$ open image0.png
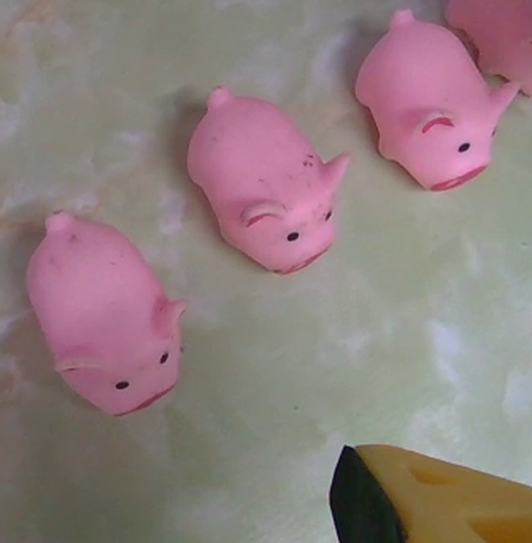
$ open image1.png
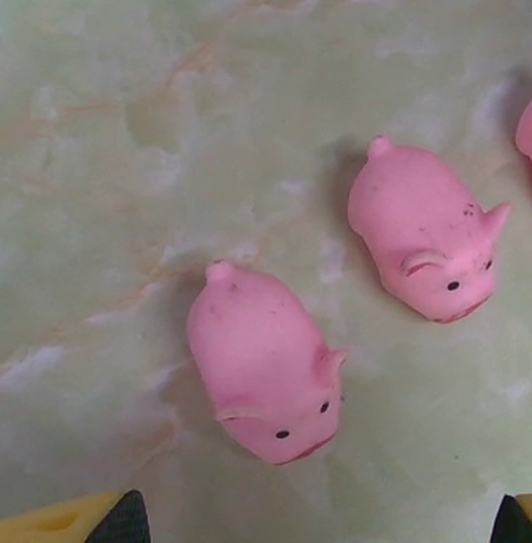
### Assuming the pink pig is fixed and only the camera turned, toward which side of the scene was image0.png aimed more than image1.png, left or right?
right

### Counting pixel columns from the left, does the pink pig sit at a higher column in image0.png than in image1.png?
no

